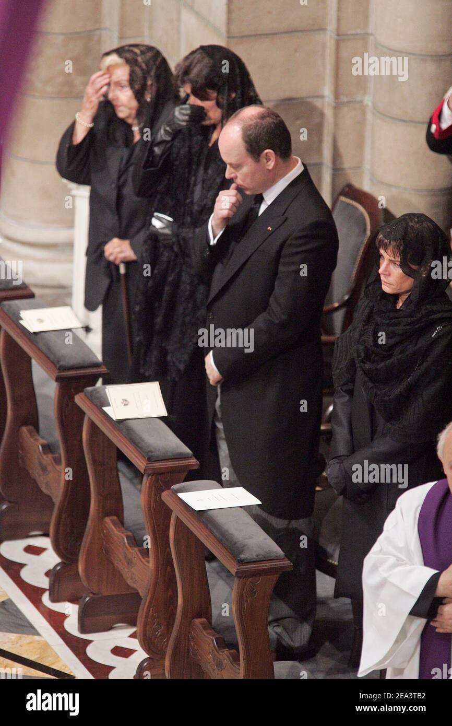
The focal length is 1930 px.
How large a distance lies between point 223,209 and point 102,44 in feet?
23.0

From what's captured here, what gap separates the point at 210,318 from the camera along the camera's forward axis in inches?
307

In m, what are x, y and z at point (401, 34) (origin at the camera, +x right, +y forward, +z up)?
(0.86, 9.44, 1.61)

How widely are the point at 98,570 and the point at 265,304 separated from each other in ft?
4.98

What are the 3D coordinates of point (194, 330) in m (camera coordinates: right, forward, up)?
(-0.14, 8.90, 0.15)

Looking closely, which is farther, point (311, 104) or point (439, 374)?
point (311, 104)

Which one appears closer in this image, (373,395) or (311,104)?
(373,395)

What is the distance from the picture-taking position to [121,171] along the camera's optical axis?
33.4 feet

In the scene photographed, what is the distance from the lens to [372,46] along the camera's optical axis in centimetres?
1026

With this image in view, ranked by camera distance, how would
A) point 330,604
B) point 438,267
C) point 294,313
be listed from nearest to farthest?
point 438,267 → point 294,313 → point 330,604

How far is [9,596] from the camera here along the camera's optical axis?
875 cm

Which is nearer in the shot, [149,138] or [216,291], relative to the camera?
[216,291]

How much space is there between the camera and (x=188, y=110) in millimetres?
8672

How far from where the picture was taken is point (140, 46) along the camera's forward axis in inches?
396

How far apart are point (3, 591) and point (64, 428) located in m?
0.87

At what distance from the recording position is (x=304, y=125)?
10.6 metres

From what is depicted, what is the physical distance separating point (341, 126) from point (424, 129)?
1134mm

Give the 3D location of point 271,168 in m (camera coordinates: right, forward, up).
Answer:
(0.17, 7.13, 0.72)

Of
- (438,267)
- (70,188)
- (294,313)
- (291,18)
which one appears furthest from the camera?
(70,188)

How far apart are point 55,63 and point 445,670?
32.2 ft

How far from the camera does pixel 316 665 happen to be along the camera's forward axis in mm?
7324

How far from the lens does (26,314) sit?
9305mm

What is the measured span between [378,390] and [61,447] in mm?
2609
